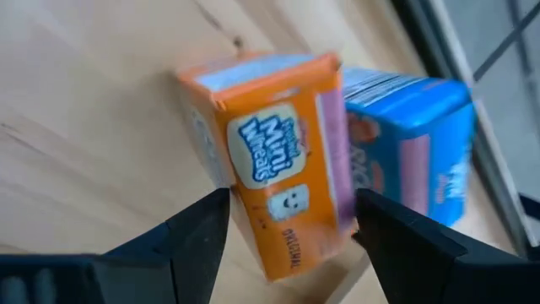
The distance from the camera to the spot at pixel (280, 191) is 90 mm.
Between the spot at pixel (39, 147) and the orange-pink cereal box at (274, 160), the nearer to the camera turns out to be the orange-pink cereal box at (274, 160).
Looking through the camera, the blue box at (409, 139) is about 105 mm away.
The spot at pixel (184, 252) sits 62 mm from the camera.
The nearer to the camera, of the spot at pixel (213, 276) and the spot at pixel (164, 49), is the spot at pixel (213, 276).
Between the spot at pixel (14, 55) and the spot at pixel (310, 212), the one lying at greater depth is the spot at pixel (14, 55).
